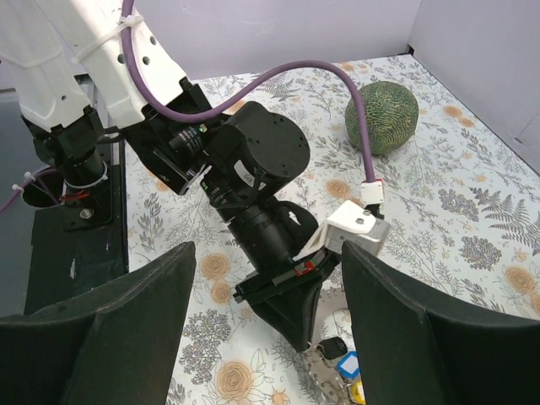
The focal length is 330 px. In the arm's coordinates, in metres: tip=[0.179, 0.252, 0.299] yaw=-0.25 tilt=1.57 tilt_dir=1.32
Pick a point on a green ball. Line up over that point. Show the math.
Green ball: pixel (391, 105)
Going straight down, the gripper lands at: (259, 387)
Error right in the image ~ 0.193 m
Error up in the image ~ 0.369 m
Image right, in the arm's axes = (cos(yaw), sin(yaw)) = (cos(-0.25), sin(-0.25)) = (0.969, -0.247)
Image up, in the arm's axes = (-sin(yaw), cos(yaw)) = (0.247, 0.969)
Move = error right * image right + error up * image up = 0.193 * (0.969, -0.247) + 0.369 * (0.247, 0.969) = (0.278, 0.310) m
New position = tip + move = (0.179, 0.252) + (0.278, 0.310) = (0.457, 0.562) m
Distance to move = sqrt(0.278**2 + 0.310**2) = 0.416 m
Lined up before the move (within 0.02 m)? 0.416 >= 0.02, so no
